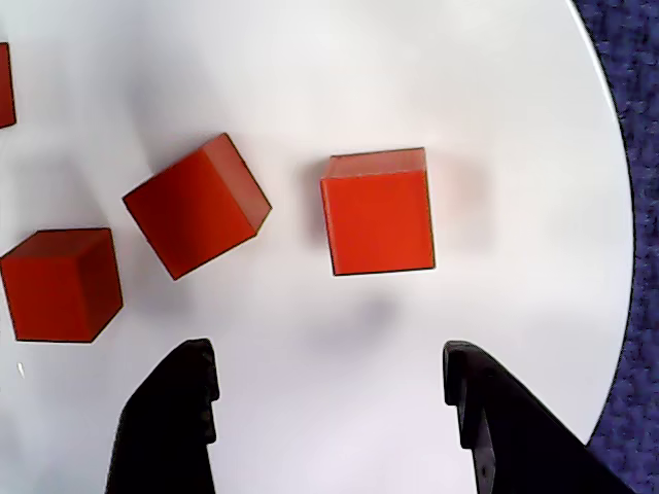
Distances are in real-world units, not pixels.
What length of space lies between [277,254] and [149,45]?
2.45 inches

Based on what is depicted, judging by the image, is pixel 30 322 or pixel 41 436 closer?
pixel 30 322

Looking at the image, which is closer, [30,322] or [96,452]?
[30,322]

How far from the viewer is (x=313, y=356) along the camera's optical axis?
0.141m

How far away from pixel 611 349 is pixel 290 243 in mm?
88

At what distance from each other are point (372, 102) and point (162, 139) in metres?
0.052

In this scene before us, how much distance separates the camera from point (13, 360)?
0.485 feet

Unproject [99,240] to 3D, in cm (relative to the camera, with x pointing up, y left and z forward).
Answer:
(0.1, 6.8, 12.7)

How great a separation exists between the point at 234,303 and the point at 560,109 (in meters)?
0.092

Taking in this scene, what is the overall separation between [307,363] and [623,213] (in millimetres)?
89

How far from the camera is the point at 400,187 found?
111 millimetres

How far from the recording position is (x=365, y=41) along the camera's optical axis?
0.121 meters

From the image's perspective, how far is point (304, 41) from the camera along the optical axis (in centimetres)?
12.2

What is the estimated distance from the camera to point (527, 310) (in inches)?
5.33

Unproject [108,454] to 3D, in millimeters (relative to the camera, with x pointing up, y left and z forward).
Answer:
(-69, 86, 155)

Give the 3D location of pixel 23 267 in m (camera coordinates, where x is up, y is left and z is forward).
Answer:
(-0.006, 0.082, 0.109)

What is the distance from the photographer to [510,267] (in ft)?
0.436

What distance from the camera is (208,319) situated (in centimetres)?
14.0

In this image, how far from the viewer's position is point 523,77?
0.396 ft
